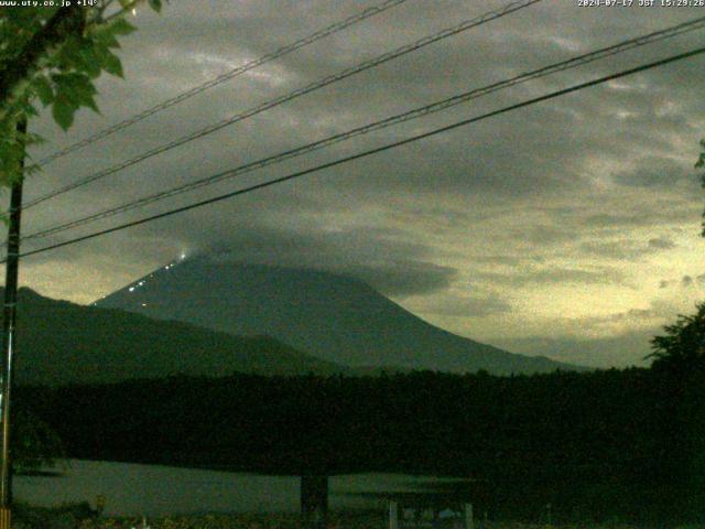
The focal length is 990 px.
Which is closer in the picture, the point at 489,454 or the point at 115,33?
the point at 115,33

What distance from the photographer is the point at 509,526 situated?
15.5 metres

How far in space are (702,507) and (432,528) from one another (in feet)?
34.6

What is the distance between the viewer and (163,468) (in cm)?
3750

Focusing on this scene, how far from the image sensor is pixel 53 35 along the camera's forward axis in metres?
4.65

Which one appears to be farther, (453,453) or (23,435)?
(453,453)

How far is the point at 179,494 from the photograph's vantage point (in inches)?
1011

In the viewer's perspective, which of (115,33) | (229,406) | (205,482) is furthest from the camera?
(229,406)

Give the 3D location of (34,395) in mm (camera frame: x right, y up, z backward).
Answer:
(-13428, -5516, -41750)

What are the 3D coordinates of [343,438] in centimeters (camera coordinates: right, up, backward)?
(-33, -618, -3522)

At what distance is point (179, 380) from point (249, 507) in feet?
65.6

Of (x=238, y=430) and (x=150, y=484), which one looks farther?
(x=238, y=430)

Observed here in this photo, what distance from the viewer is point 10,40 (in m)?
5.07

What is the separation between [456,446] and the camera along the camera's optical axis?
3173 centimetres

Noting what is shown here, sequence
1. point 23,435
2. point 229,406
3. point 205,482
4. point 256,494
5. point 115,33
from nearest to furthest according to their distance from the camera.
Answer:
1. point 115,33
2. point 23,435
3. point 256,494
4. point 205,482
5. point 229,406

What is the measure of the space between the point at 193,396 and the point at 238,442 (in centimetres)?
271

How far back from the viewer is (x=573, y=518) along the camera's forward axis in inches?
690

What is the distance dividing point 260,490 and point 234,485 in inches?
87.5

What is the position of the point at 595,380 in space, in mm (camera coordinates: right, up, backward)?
(6745, -3227, -27438)

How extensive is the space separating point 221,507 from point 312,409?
14241 mm

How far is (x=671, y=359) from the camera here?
69.7 ft

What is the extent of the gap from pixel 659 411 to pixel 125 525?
14790 mm

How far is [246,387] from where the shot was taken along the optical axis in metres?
38.0
